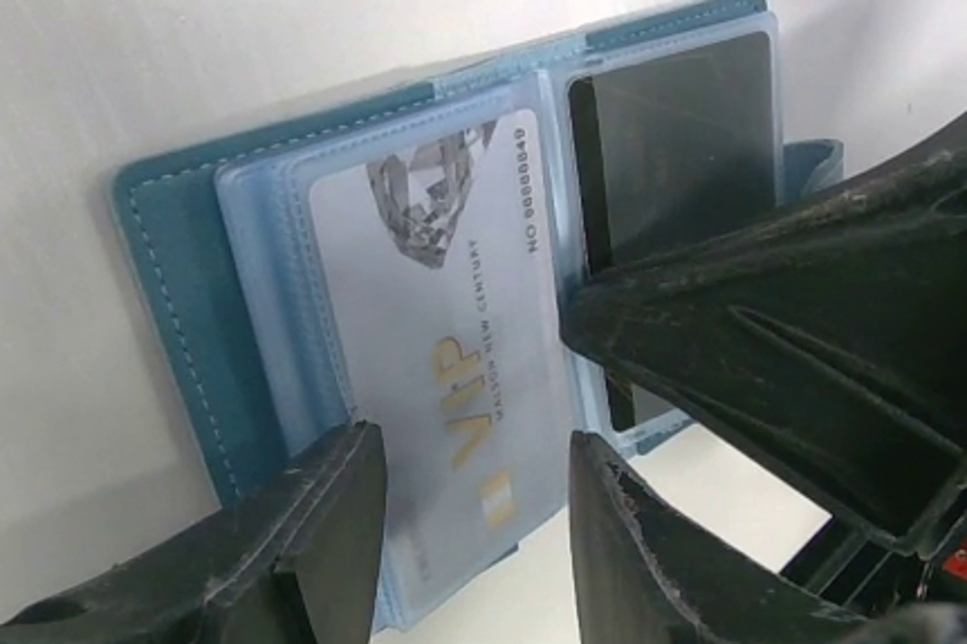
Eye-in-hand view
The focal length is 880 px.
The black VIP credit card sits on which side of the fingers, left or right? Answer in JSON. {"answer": "right"}
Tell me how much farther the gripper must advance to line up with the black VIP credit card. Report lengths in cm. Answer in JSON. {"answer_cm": 7.5}
